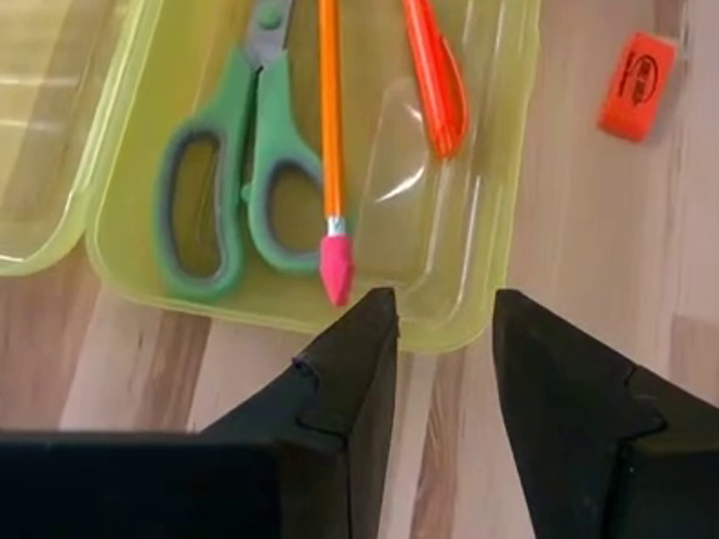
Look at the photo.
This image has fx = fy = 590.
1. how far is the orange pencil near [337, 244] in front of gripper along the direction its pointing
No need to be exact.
about 4 in
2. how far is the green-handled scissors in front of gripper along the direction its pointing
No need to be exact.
about 6 in
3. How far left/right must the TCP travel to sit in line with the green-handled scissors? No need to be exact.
3 in to the left
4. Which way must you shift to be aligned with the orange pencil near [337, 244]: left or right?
left
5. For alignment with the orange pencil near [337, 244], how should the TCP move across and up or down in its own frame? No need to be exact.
1 in to the left, then 1 in down
